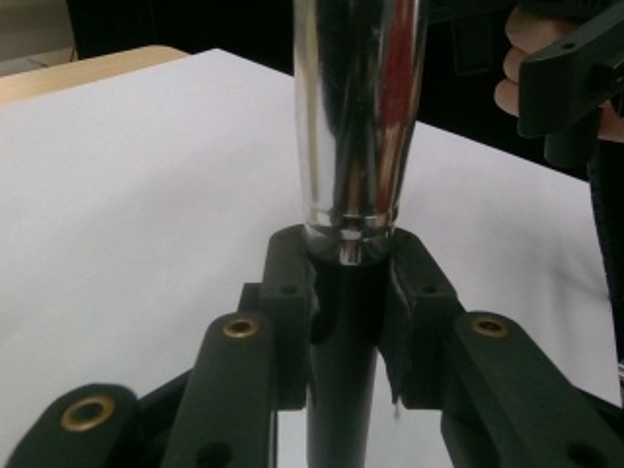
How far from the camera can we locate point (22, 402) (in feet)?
0.569

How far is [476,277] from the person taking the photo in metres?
0.299

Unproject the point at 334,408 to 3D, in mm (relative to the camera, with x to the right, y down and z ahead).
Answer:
(5, 40, 96)

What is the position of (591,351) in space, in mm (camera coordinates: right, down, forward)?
(173, 73, 264)

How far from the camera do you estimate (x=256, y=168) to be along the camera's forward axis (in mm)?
354

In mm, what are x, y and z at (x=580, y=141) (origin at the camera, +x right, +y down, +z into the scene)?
(129, -45, 205)

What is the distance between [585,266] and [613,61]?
0.275 m

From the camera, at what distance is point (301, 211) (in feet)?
1.049

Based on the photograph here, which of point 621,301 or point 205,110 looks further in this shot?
point 205,110

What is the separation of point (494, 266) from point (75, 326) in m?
0.274

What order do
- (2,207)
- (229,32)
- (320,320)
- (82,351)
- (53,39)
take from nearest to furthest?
(320,320)
(82,351)
(2,207)
(229,32)
(53,39)

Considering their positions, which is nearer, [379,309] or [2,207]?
[379,309]

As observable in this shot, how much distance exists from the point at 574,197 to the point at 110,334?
433mm

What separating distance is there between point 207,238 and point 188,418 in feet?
0.754

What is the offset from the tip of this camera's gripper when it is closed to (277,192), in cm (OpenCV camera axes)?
(-3.4, -4.0, 22.0)

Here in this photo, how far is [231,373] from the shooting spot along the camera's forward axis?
59 mm

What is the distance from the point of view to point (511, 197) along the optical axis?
40.1 cm

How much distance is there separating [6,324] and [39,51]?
5.527 feet

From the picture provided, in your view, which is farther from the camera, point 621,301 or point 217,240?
point 621,301

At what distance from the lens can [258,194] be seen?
32.5 cm

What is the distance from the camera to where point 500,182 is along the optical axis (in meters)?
0.421

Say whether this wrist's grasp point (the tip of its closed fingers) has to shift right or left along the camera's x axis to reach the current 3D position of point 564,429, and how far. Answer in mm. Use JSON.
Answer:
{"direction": "right", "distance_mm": 23}

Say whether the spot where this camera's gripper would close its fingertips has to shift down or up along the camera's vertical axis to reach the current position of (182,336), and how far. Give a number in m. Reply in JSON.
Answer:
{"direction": "down", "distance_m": 0.045}

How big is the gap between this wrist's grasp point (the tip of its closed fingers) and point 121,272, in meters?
0.171

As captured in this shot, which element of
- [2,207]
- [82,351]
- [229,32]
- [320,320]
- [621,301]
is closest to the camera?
[320,320]

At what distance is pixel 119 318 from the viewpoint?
21.5 cm

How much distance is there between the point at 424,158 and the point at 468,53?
9.32 inches
